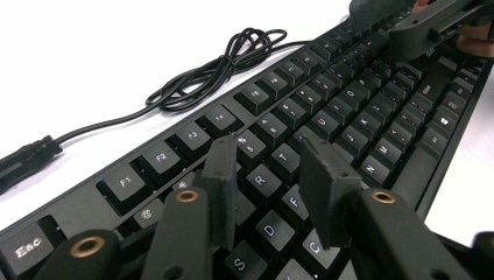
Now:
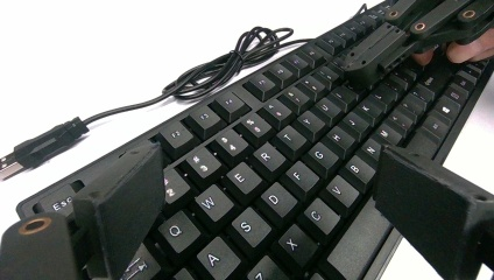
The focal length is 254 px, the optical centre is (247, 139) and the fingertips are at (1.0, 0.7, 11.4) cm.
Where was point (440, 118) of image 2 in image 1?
[439, 130]
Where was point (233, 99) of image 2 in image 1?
[224, 114]
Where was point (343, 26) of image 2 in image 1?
[338, 28]
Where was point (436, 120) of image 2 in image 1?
[435, 133]
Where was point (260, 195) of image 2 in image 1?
[254, 226]
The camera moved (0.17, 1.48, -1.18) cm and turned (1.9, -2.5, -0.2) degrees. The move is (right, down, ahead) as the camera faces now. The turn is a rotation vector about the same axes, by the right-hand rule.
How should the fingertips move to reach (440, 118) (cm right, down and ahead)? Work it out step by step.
In image 1: (439, 130)
Lens distortion: small
With the camera's turn undone = (439, 130) rotated by (-1.9, 2.5, 0.2) degrees = (457, 139)
Parallax in y = 139 - 118 = 21 px
Pixels from centre = 139 - 139 = 0 px
Depth = (focal length · move down - pixels from centre · move ahead) / parallax = (254 · 1.48 - 0 · (-1.18)) / 21 = (375.92 - 0) / 21 = 375.92 / 21 = 17.9 cm
Right of the camera ≈ 13.8 cm
Down from the camera ≈ -1.5 cm
From the fingertips = (right, down, depth) - fingertips = (13.8, -1.5, 17.9) - (1.0, 0.7, 11.4) = (12.8, -2.2, 6.5) cm
Is that point where the fingertips would close? no
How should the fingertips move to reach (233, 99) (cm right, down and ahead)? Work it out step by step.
In image 1: (224, 114)
Lens distortion: small
With the camera's turn undone = (224, 114) rotated by (-1.9, 2.5, 0.2) degrees = (235, 122)
Parallax in y = 122 - 99 = 23 px
Pixels from centre = 122 - 139 = -17 px
Depth = (focal length · move down - pixels from centre · move ahead) / parallax = (254 · 1.48 - (-17) · (-1.18)) / 23 = (375.92 - 20.06) / 23 = 355.86 / 23 = 15.5 cm
Right of the camera = (x - centre x) · depth / focal length = (233 - 247) · 15.5 / 254 = -0.9 cm
Down from the camera = (y - centre y) · depth / focal length = (99 - 139) · 15.5 / 254 = -2.4 cm
From the fingertips = (right, down, depth) - fingertips = (-0.9, -2.4, 15.5) - (1.0, 0.7, 11.4) = (-1.9, -3.1, 4.1) cm
Is that point where the fingertips would close? no
